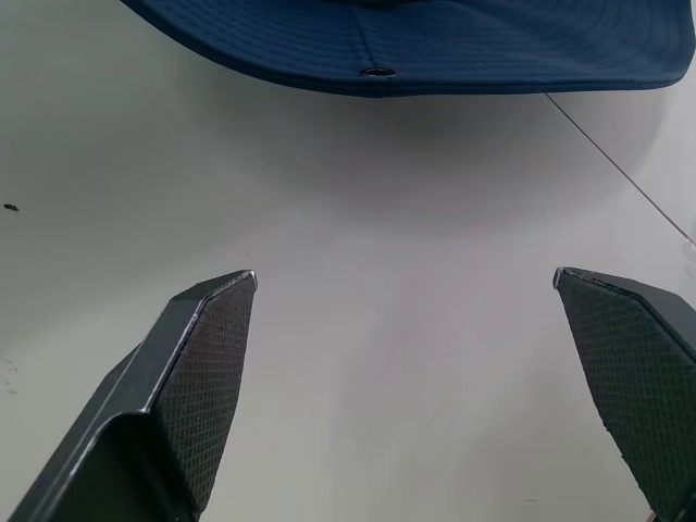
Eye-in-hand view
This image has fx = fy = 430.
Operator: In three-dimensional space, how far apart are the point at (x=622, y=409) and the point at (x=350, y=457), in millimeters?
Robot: 96 millimeters
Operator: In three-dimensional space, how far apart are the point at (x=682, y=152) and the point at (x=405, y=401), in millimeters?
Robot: 284 millimeters
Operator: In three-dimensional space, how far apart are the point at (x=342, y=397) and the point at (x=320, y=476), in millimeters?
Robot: 27 millimeters
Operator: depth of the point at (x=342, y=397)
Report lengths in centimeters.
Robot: 15.5 centimeters
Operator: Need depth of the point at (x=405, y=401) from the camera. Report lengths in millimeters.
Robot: 160 millimeters
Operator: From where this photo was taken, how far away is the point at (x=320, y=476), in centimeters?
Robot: 14.2 centimeters
